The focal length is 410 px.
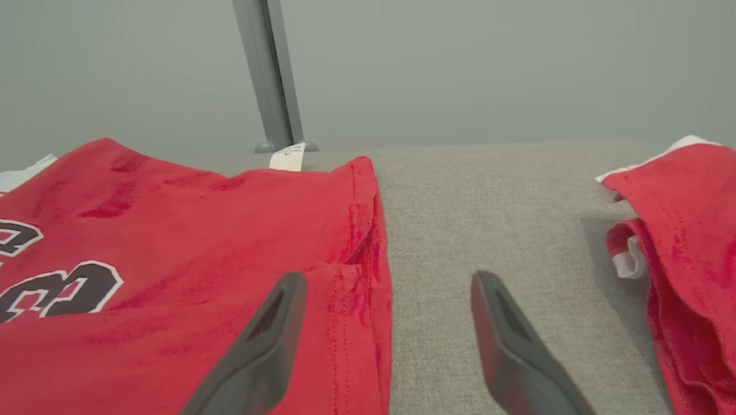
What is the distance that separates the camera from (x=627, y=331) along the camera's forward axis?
182 mm

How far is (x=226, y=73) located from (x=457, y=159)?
17.83 inches

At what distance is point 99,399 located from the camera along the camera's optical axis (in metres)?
0.153

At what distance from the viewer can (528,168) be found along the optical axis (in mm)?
328

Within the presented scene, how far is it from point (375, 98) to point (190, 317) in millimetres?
538

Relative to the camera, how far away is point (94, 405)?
0.151m

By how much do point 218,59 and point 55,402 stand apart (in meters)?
0.583

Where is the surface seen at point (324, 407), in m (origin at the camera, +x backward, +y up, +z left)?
(-0.144, -0.073, 0.016)

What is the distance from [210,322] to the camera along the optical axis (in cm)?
17.8

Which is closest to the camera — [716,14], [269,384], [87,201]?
[269,384]

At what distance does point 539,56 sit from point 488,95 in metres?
0.090

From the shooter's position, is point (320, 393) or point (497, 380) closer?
point (497, 380)

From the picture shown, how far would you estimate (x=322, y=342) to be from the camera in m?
0.161

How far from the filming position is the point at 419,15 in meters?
0.600

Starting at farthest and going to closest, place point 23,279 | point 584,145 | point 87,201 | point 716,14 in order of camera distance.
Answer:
1. point 716,14
2. point 584,145
3. point 87,201
4. point 23,279

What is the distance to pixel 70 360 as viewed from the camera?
0.547 feet

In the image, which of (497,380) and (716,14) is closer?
(497,380)

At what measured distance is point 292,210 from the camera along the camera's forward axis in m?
0.266

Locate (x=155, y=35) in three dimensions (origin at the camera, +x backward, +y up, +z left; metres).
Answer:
(-0.626, 0.252, 0.313)

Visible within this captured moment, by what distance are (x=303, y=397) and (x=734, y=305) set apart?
17.3 centimetres

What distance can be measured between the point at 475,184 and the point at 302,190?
0.421 ft

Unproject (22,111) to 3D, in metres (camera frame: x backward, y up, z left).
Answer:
(-0.691, 0.159, 0.574)

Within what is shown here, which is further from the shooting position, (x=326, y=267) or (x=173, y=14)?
(x=173, y=14)
